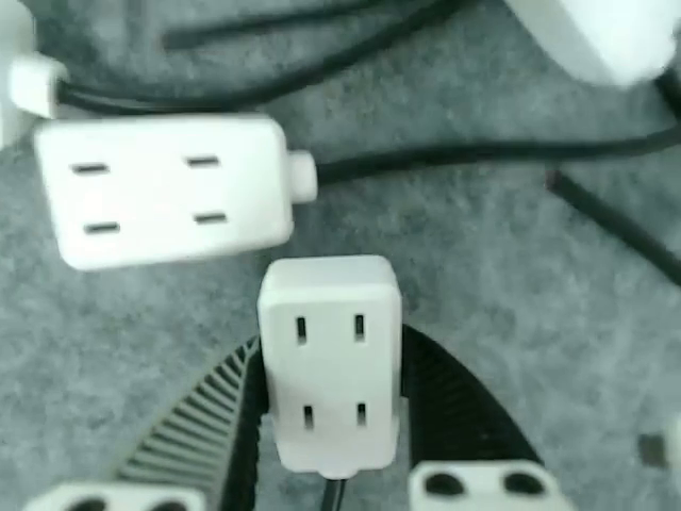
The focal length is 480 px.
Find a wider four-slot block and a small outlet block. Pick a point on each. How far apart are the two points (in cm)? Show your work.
Wider four-slot block: pixel (164, 203), depth ≈ 10.1 cm
Small outlet block: pixel (330, 366), depth ≈ 10.5 cm
Gap in the image plane ≈ 4.9 cm
Depth gap = 10.5 - 10.1 = 0.4 cm
Distance = √(gap in the image plane² + depth gap²) = √(4.9² + 0.4²) = 4.9 cm
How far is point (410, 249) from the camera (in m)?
0.133
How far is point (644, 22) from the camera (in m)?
0.109
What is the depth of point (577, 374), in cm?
14.9
